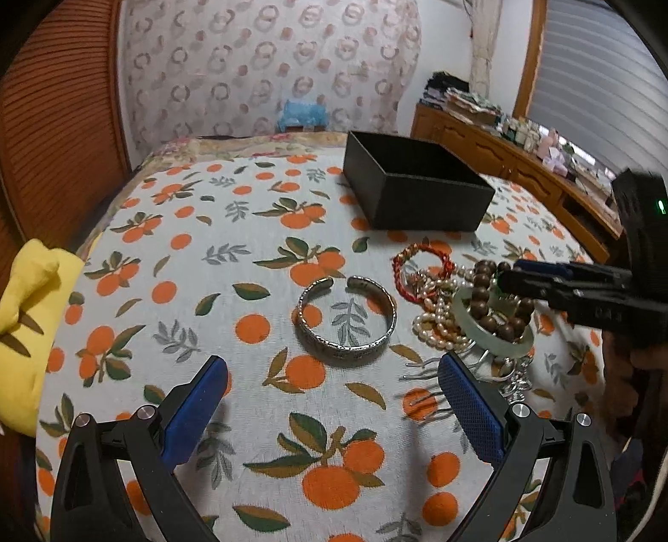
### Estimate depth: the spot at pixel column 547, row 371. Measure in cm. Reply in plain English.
14.5cm.

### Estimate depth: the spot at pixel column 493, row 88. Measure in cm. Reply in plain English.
143.9cm.

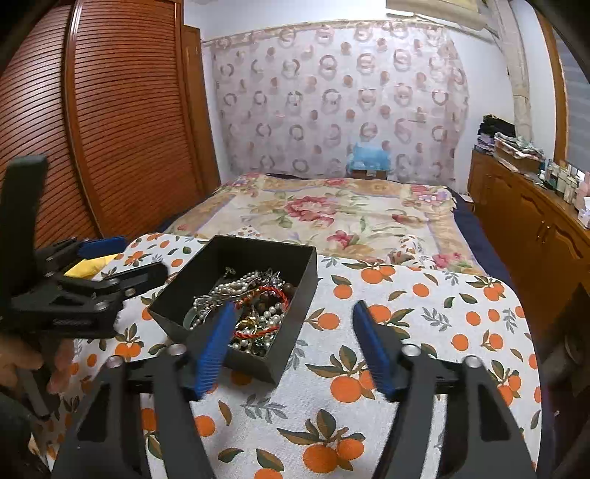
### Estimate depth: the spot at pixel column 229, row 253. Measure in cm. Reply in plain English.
26.9cm.

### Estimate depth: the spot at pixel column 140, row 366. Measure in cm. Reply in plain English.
6.1cm.

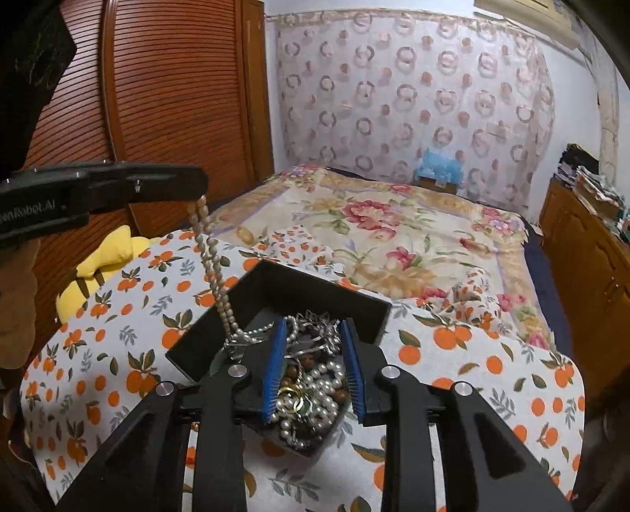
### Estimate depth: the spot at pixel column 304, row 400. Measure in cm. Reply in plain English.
15.3cm.

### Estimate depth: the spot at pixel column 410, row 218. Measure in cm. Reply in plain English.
97.8cm.

